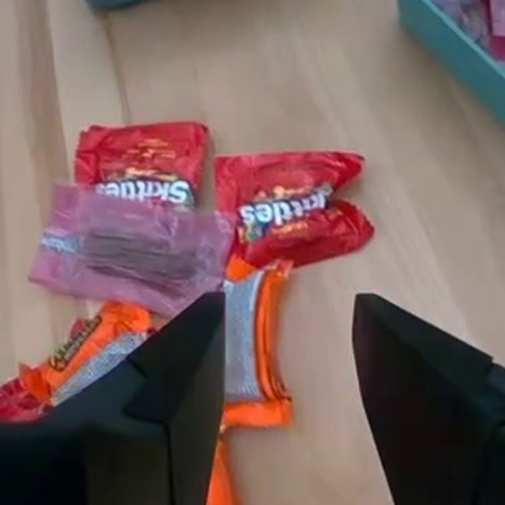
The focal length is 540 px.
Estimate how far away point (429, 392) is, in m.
0.07
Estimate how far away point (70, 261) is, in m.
0.31
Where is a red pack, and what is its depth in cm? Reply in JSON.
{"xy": [303, 228], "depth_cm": 27.8}
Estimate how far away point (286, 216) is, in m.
0.28
